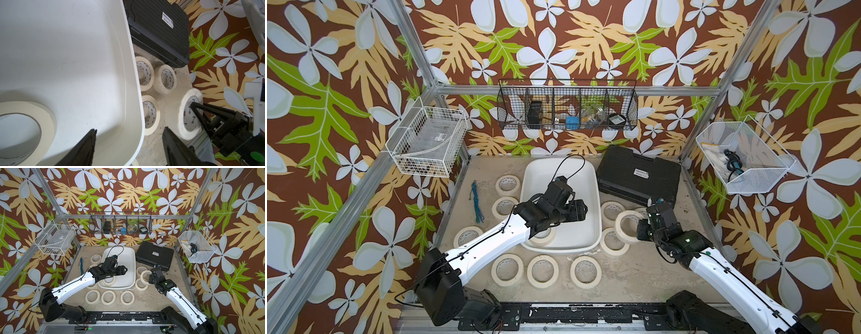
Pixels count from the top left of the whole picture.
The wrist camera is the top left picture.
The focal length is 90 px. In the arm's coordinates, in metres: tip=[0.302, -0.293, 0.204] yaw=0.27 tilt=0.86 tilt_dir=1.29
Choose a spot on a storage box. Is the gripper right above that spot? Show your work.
Storage box: pixel (57, 43)
Spot straight below the gripper: (95, 116)
Error right in the picture ≈ -0.105 m
Error up in the picture ≈ 0.170 m
Picture right, in the arm's axes = (cos(yaw), sin(yaw)) = (cos(0.27), sin(0.27)) = (0.964, 0.267)
Picture up, in the arm's axes = (-sin(yaw), cos(yaw)) = (-0.267, 0.964)
Move = error right × picture right + error up × picture up = -0.105 × (0.964, 0.267) + 0.170 × (-0.267, 0.964) = (-0.147, 0.136) m
Goal = tip + move = (0.302, -0.293) + (-0.147, 0.136) = (0.155, -0.157) m
Length of the move = √((-0.147)² + 0.136²) = 0.200 m
Lined up (within 0.02 m)? 0.200 ≥ 0.02, so no
